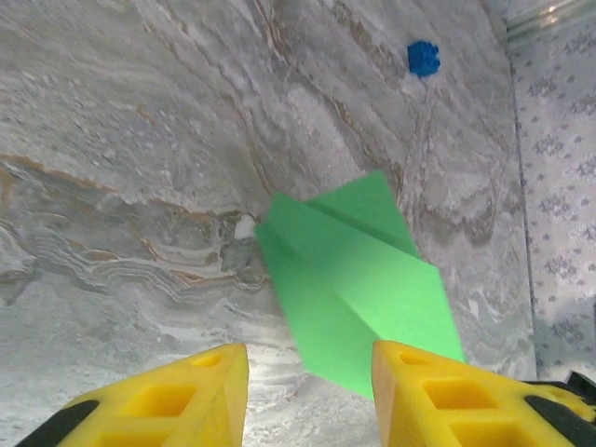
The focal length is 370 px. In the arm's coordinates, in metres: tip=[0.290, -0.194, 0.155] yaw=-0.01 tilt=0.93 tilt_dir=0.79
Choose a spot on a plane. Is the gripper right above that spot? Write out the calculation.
Plane: pixel (358, 288)
Spot straight below the gripper: (127, 320)
Gap right in the image ≈ 0.093 m
Gap up in the image ≈ 0.018 m
Image right, in the arm's axes = (cos(yaw), sin(yaw)) = (cos(-0.01), sin(-0.01)) = (1.000, -0.010)
Image up, in the arm's axes = (-sin(yaw), cos(yaw)) = (0.010, 1.000)
Move = gap right × image right + gap up × image up = 0.093 × (1.000, -0.010) + 0.018 × (0.010, 1.000) = (0.093, 0.017) m
Target = tip + move = (0.290, -0.194) + (0.093, 0.017) = (0.383, -0.177) m
Length of the move = √(0.093² + 0.017²) = 0.095 m
Lined up (within 0.02 m)? 0.095 ≥ 0.02, so no
